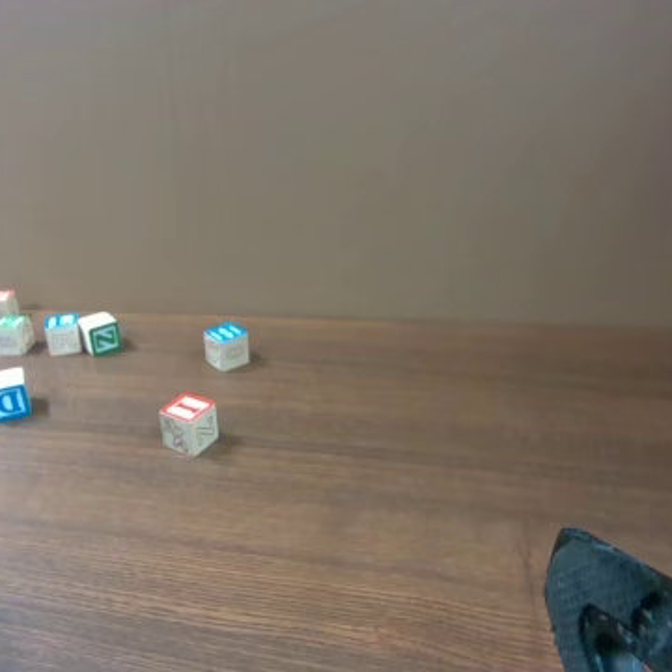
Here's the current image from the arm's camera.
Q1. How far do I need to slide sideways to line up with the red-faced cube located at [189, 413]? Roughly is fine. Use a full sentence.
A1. The side-to-side move that centers the gripper on the red-faced cube located at [189, 413] is 5 centimetres left.

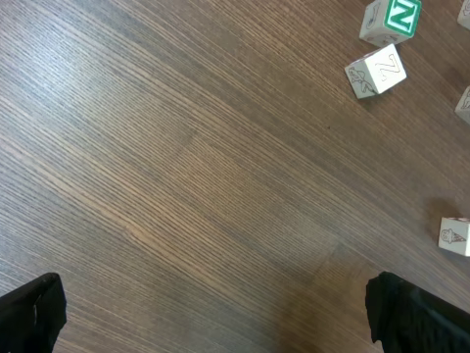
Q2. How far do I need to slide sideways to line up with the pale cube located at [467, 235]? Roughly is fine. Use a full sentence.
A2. The side-to-side move that centers the gripper on the pale cube located at [467, 235] is 22 centimetres right.

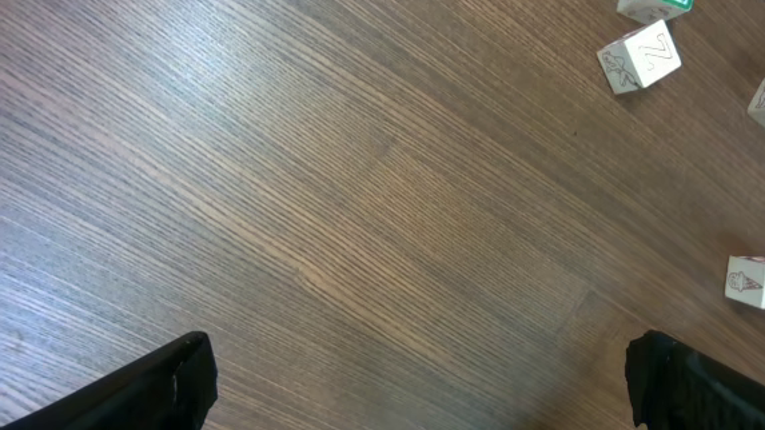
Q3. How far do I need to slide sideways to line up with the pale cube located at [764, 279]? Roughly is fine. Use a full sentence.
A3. The side-to-side move that centers the gripper on the pale cube located at [764, 279] is 22 centimetres right.

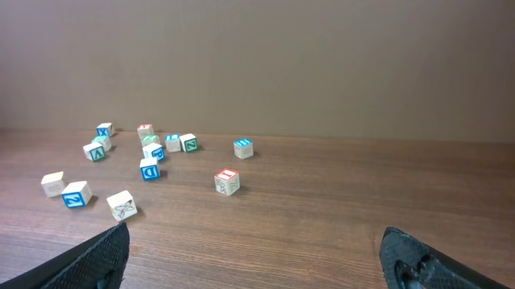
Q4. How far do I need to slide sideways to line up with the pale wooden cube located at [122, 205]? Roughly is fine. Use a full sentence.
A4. The side-to-side move that centers the gripper on the pale wooden cube located at [122, 205] is 19 centimetres left.

